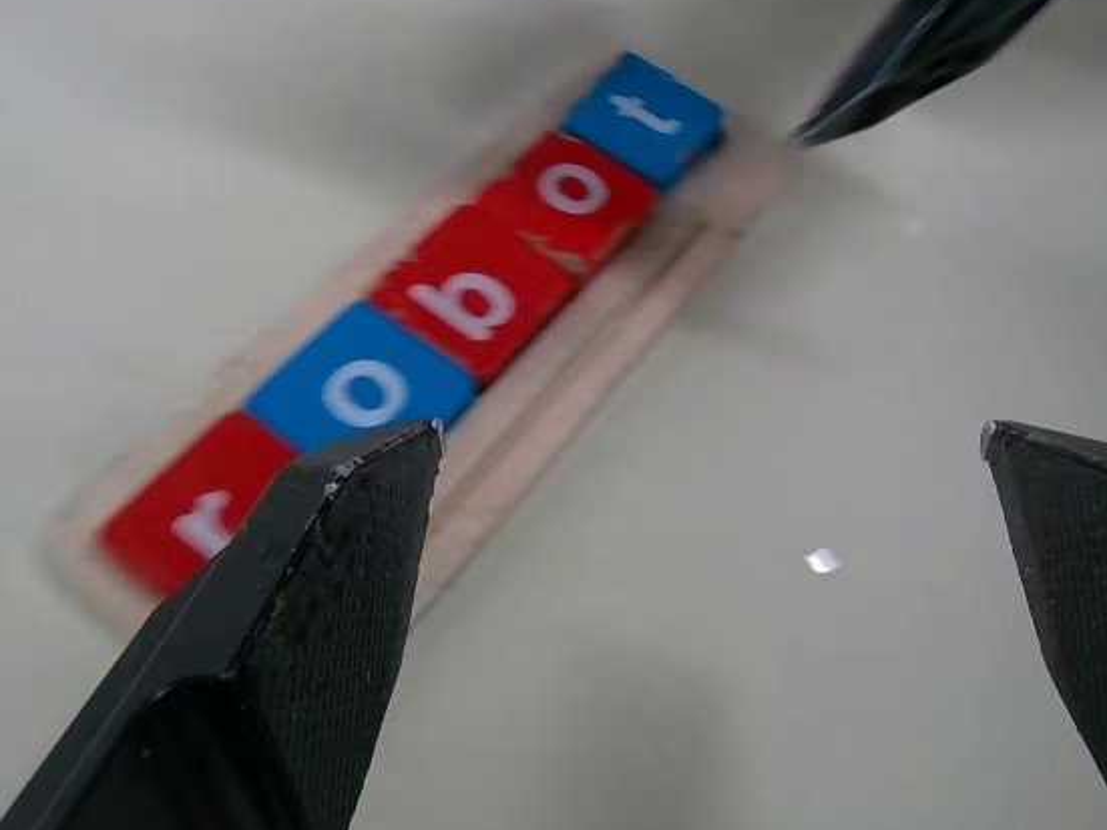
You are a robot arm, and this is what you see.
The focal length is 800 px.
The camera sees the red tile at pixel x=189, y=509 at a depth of 6 in.
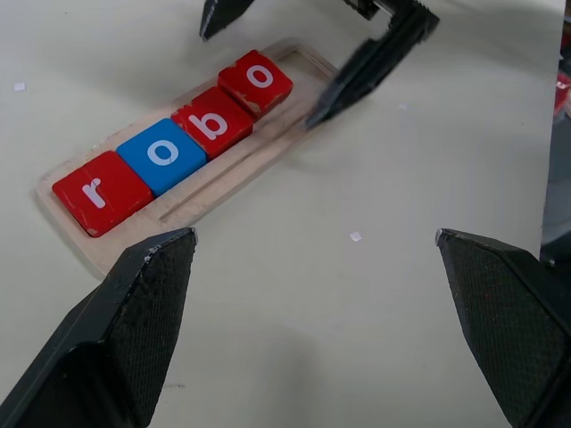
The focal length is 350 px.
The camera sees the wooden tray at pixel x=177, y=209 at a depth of 7 in.
